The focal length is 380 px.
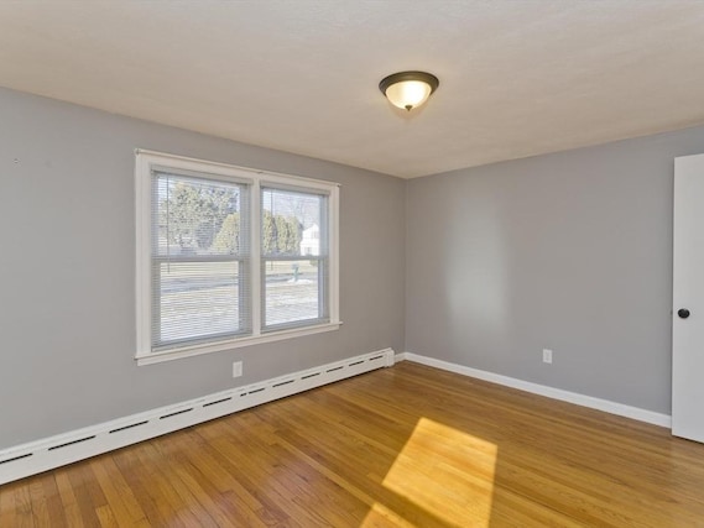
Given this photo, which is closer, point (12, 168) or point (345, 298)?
point (12, 168)

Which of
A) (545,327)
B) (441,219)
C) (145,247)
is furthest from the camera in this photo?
(441,219)

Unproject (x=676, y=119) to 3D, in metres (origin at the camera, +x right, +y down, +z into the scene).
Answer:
(2.41, -1.08, 2.71)

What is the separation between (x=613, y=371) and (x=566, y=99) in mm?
2382

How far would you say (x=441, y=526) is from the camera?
1944mm

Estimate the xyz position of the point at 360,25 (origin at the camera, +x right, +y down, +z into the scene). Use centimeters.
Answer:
(4, -106, 168)

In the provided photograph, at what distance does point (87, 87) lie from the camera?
2383 mm

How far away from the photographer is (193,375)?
10.5 feet

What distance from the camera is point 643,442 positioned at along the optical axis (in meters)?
2.73

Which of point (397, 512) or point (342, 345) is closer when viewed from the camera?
point (397, 512)

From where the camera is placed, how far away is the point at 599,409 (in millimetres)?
3306

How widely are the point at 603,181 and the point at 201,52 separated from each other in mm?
3315

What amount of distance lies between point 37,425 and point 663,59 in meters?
4.24

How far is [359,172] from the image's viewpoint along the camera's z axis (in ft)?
14.5

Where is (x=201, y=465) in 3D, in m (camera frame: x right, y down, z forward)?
(-0.99, 1.34, 2.56)

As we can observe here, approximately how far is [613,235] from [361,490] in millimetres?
2940

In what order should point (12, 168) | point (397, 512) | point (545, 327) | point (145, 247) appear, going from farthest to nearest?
1. point (545, 327)
2. point (145, 247)
3. point (12, 168)
4. point (397, 512)

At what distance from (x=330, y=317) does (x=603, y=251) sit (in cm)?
273

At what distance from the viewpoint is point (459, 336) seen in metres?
4.42

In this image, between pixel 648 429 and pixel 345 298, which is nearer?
pixel 648 429

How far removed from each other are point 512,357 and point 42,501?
153 inches

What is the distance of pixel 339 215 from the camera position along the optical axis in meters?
4.21

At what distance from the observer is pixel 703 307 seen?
2703 mm
